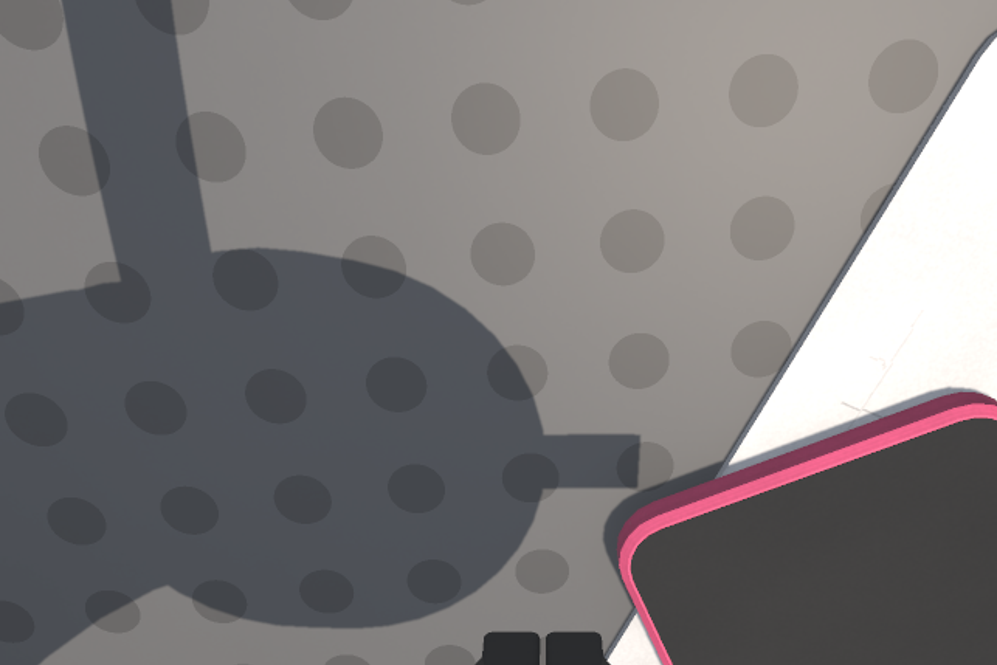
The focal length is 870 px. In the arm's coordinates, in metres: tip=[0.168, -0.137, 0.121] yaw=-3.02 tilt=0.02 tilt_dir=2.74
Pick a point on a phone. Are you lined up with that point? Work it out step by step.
Phone: pixel (873, 630)
Spot straight below the gripper: (539, 479)
Error right in the image ≈ 0.067 m
Error up in the image ≈ -0.029 m
Image right, in the arm's axes = (cos(yaw), sin(yaw)) = (cos(-3.02), sin(-3.02)) = (-0.993, -0.121)
Image up, in the arm's axes = (-sin(yaw), cos(yaw)) = (0.121, -0.993)
Move = error right × image right + error up × image up = 0.067 × (-0.993, -0.121) + (-0.029) × (0.121, -0.993) = (-0.070, 0.021) m
Target = tip + move = (0.168, -0.137) + (-0.070, 0.021) = (0.098, -0.116) m
Length of the move = √((-0.070)² + 0.021²) = 0.073 m
Lined up (within 0.02 m)? 0.073 ≥ 0.02, so no
